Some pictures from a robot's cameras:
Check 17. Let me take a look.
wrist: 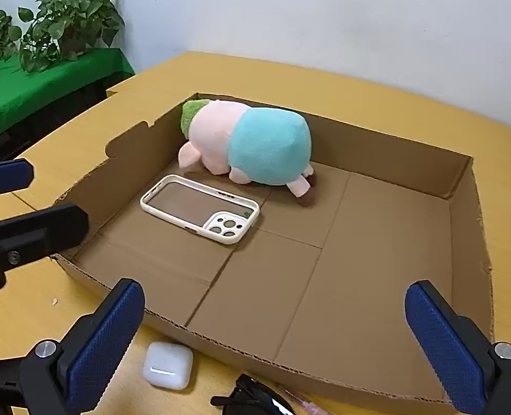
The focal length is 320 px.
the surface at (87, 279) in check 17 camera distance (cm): 24.9
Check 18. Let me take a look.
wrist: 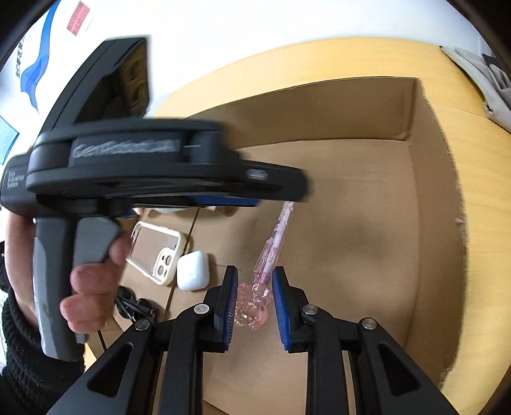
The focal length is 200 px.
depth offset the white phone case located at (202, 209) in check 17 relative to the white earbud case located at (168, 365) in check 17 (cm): 16.0
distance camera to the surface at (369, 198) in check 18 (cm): 16.2
